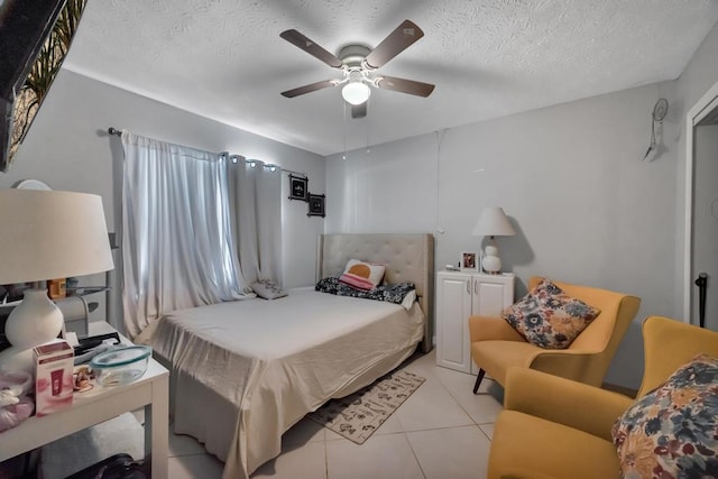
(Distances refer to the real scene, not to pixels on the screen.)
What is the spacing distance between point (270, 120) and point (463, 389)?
3076mm

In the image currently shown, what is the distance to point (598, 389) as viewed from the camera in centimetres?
126

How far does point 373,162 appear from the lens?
367 cm

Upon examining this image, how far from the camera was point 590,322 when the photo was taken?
192 centimetres

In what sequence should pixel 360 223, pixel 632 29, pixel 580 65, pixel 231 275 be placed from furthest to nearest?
pixel 360 223, pixel 231 275, pixel 580 65, pixel 632 29

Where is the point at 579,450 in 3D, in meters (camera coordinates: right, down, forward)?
(0.83, 0.80, 1.07)

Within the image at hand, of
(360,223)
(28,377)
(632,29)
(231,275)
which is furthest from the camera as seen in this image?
(360,223)

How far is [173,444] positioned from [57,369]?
1.16m

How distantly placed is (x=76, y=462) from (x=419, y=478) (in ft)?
5.07

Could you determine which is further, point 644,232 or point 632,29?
point 644,232

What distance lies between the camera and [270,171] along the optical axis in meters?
3.34

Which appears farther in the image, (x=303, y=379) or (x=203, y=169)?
(x=203, y=169)

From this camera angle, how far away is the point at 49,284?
5.38 ft

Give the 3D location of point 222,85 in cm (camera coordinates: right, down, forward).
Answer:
(-107, -121, 222)

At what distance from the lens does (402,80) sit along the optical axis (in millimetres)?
1693

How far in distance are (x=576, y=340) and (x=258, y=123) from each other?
11.0ft

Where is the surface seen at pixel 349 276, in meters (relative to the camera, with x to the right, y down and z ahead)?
(-0.11, 0.43, 3.31)

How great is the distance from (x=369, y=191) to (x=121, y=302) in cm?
274

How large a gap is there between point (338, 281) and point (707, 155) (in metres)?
3.11

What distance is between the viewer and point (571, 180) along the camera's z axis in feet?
8.07

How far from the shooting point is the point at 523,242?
8.79 feet

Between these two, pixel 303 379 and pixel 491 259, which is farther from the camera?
pixel 491 259

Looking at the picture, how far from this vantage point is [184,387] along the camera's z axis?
5.70 feet
